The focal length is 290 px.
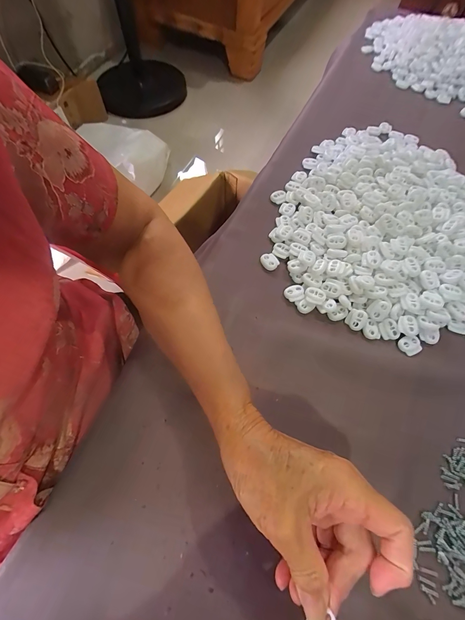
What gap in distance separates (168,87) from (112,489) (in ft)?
5.429

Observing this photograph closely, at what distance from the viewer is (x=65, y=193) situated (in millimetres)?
209

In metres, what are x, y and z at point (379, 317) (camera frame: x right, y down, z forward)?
(0.152, 0.008, 0.303)

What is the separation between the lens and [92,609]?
20.4 centimetres

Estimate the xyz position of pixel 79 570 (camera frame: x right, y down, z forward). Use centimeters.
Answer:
(-11.3, 19.2, 21.6)

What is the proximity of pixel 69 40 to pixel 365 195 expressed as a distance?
1604 millimetres

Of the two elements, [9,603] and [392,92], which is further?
[392,92]

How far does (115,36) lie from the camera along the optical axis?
48.46 inches

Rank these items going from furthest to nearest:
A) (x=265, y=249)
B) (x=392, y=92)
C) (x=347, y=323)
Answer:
(x=392, y=92)
(x=265, y=249)
(x=347, y=323)

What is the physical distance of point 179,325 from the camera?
253 millimetres

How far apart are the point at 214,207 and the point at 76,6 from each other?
1175mm

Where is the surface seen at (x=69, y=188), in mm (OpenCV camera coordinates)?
(-117, -88, 210)

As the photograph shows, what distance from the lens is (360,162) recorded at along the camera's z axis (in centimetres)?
39.6

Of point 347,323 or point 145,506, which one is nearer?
point 145,506

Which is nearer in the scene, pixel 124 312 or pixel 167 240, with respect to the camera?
pixel 167 240

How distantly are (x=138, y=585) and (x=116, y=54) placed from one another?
180.4 cm

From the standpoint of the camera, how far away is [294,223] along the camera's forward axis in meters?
0.359

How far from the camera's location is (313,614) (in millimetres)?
174

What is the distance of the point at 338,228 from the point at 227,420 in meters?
0.254

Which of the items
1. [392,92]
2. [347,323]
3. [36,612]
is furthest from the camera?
[392,92]

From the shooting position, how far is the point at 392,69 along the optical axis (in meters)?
0.544

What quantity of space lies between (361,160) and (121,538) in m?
0.492

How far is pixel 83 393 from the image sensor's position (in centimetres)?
28.9
